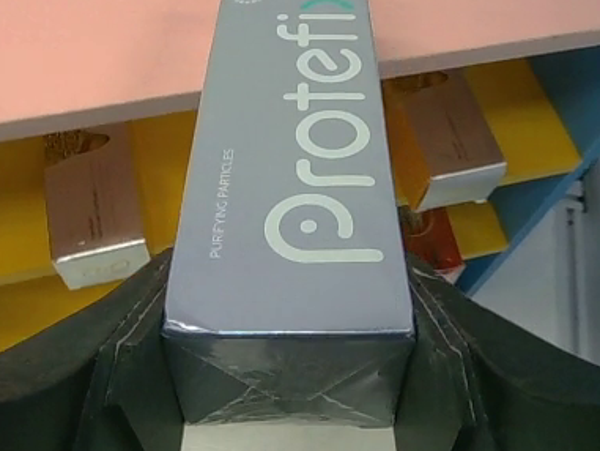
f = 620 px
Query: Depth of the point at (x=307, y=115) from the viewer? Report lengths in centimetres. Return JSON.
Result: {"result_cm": 14.3}
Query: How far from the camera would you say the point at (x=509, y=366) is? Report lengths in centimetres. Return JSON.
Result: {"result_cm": 7.9}
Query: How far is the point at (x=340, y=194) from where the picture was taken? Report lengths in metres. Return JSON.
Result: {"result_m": 0.127}
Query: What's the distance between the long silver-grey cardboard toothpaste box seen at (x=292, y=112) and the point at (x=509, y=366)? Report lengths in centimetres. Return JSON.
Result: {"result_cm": 8.3}
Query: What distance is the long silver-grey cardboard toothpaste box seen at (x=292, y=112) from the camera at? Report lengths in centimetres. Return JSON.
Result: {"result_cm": 14.4}
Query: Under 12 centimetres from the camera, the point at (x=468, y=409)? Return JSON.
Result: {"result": true}
